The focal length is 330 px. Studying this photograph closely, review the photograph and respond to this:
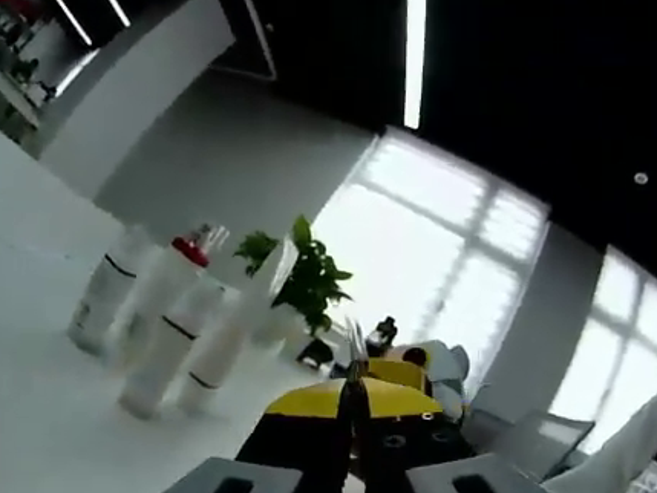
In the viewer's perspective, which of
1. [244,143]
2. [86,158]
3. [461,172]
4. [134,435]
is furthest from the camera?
[244,143]

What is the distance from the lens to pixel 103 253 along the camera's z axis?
520mm

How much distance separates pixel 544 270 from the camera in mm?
2207

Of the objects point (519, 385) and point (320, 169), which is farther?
point (320, 169)

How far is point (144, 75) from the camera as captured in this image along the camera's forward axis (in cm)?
211.0

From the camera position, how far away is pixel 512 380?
6.379 feet

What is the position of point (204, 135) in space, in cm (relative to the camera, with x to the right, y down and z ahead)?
(-127.6, -111.0, 299.1)

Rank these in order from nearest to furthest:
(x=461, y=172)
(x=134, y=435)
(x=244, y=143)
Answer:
(x=134, y=435) → (x=461, y=172) → (x=244, y=143)

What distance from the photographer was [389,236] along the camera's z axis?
244.8 cm

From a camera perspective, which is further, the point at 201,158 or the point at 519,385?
the point at 201,158

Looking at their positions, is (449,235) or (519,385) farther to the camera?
(449,235)

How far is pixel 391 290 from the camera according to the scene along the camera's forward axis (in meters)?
2.301

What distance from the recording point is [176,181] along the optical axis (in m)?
2.811

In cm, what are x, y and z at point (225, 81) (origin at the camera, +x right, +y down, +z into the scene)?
(-122.3, -189.5, 329.4)

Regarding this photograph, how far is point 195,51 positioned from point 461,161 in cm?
264.2

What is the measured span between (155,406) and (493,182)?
288.7 centimetres

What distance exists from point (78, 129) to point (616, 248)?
4753 mm

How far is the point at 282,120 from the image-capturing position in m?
2.964

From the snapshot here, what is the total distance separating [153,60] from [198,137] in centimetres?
100.9

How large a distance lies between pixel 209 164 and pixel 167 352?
2928 millimetres

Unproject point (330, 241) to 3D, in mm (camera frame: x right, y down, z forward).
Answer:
(12, -40, 2472)

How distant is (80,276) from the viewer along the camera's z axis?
333 millimetres

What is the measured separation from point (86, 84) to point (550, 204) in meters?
3.953
